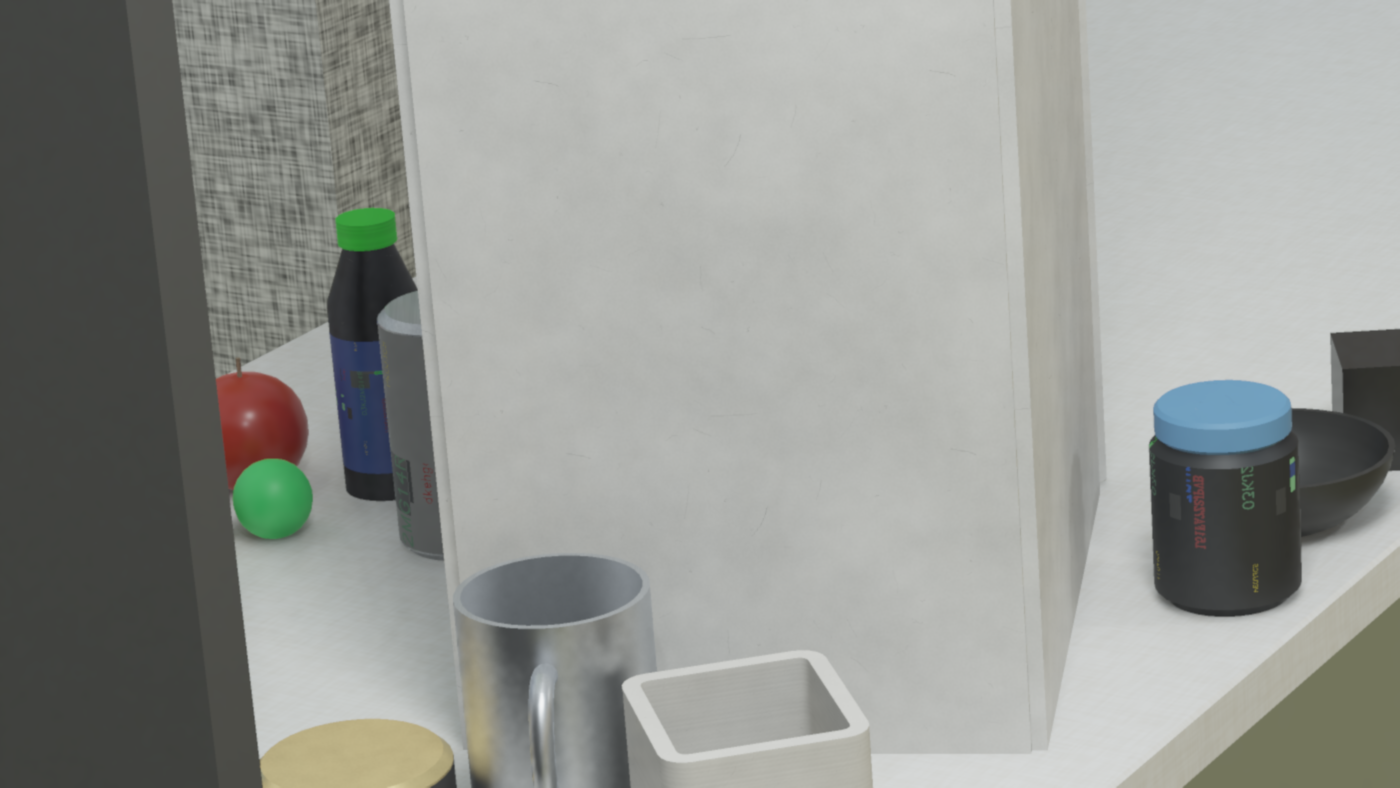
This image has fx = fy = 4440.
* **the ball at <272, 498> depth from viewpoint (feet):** 7.2
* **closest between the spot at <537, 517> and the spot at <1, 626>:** spot at <1, 626>
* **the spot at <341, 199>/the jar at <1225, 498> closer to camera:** jar at <1225, 498>
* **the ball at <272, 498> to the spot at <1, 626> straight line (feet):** 2.7
